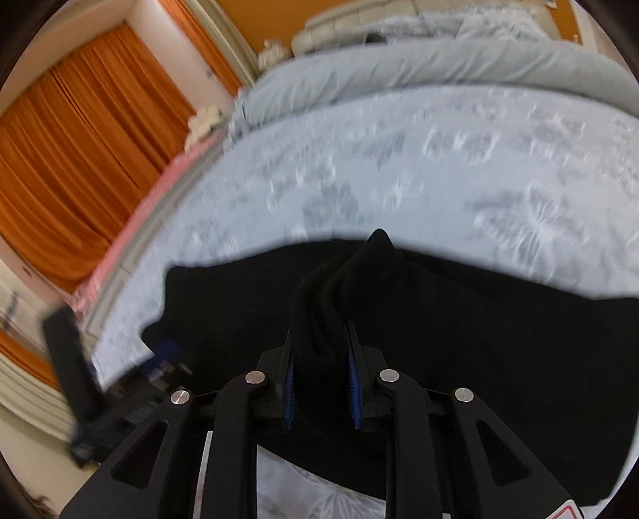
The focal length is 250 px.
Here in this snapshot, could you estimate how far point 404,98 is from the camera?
51.8 cm

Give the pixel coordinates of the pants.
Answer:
[352,280]

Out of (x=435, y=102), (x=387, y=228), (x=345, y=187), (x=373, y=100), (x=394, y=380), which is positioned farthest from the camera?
(x=373, y=100)

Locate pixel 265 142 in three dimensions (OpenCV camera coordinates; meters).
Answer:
(-0.185, -0.422, 0.737)

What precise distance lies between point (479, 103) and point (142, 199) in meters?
2.340

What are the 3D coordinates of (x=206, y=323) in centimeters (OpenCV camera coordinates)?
(-14.4, 6.9, 28.4)

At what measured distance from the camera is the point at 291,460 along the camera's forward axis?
0.497 ft

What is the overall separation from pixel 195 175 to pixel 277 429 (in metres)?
1.881

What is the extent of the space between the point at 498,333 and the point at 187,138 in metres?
2.580

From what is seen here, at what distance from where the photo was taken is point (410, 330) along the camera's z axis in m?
0.160

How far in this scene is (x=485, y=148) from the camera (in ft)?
0.915

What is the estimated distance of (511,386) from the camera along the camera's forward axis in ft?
0.372

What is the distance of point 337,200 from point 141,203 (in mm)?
2130

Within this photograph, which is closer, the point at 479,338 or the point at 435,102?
the point at 479,338

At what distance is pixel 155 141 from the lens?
1662 millimetres

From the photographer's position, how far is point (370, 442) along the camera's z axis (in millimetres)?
121

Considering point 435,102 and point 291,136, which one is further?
point 291,136

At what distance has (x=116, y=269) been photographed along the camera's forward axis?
1.155 m
